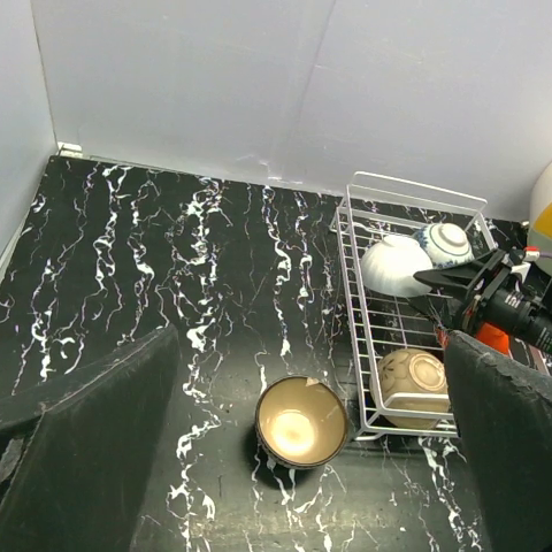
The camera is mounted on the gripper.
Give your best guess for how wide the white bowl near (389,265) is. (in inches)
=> 4.2 inches
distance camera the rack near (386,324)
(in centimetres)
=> 73.2 centimetres
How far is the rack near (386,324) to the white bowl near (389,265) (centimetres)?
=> 12.0 centimetres
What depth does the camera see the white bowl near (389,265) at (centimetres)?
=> 65.8 centimetres
